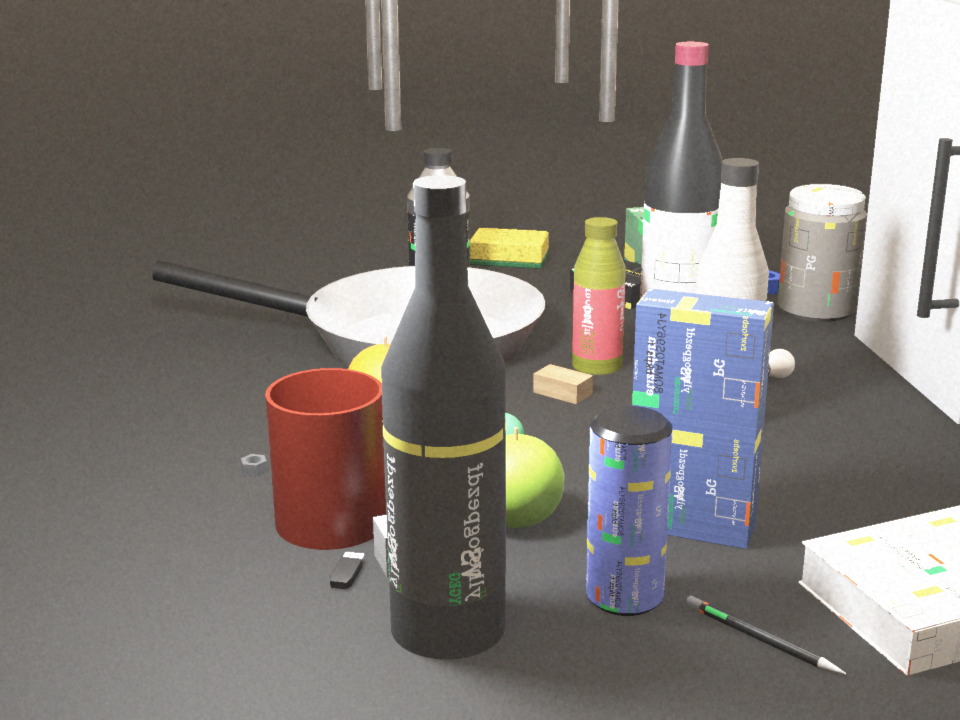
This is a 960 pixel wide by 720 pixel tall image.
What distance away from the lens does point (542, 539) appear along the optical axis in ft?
3.197

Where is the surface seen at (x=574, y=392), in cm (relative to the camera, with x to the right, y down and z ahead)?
(8.6, 3.0, 119.7)

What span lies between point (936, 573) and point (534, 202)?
1.059 meters

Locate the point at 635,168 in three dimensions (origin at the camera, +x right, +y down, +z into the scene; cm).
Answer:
(23.8, -29.3, 201.1)

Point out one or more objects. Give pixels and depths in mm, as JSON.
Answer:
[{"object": "sponge", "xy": [509, 248], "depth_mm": 1561}, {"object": "mug", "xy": [326, 457], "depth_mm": 935}]

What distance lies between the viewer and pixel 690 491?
95.8 cm

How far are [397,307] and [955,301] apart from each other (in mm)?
575

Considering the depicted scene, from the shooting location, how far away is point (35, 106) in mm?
2487

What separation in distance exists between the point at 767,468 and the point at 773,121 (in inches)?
53.83

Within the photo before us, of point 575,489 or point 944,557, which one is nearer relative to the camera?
point 944,557

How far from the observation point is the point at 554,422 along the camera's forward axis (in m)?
1.164

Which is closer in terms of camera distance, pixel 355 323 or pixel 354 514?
pixel 354 514

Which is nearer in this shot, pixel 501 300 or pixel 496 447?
pixel 496 447

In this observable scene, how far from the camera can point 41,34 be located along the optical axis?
3340 mm

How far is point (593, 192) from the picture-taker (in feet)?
6.177

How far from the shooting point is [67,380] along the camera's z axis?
1.260 meters

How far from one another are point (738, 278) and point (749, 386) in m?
0.202

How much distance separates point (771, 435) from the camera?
1136mm
